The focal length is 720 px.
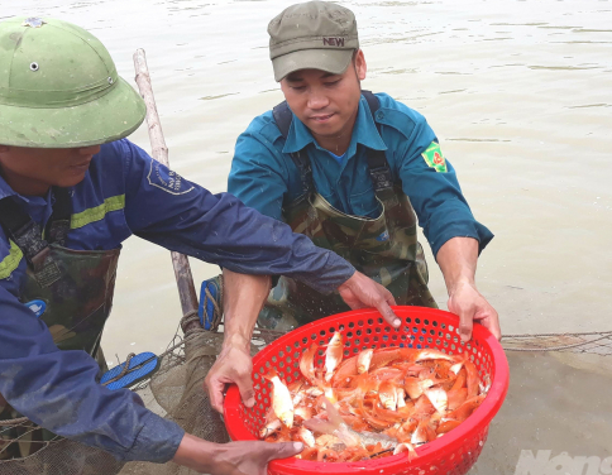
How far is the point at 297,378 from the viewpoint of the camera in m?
3.13

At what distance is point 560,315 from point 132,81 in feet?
20.1

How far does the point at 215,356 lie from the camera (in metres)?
3.17

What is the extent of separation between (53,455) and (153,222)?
0.95 m

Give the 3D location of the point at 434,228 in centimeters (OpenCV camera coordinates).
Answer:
(57, -4, 324)

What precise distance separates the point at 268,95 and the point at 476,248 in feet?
17.5

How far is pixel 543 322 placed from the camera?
193 inches

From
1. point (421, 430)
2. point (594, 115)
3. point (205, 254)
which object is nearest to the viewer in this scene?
point (421, 430)

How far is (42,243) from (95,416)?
62 centimetres

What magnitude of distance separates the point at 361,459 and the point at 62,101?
5.06 feet

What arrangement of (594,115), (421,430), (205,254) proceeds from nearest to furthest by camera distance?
(421,430) → (205,254) → (594,115)

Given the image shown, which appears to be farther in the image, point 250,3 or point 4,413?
point 250,3

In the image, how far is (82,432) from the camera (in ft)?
6.89

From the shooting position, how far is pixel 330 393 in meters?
2.91

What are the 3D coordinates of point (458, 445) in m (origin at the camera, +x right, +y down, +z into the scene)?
(0.46, 0.64, 2.23)

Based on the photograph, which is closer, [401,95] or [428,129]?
[428,129]

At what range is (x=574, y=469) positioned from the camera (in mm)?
3486

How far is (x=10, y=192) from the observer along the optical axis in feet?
7.07

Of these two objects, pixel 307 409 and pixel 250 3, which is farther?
pixel 250 3

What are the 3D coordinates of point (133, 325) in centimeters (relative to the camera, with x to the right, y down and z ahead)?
(-123, 63, 505)

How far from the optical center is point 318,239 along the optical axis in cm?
350

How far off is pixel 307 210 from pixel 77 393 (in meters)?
1.62

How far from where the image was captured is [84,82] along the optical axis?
6.59ft
